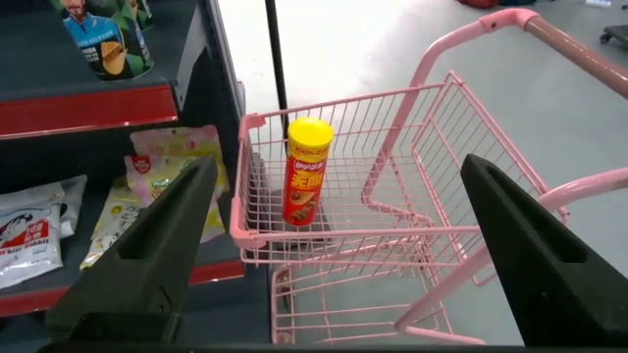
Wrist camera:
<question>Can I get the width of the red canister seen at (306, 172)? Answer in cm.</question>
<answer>6.3</answer>
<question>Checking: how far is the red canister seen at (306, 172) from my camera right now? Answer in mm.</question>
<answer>508</answer>
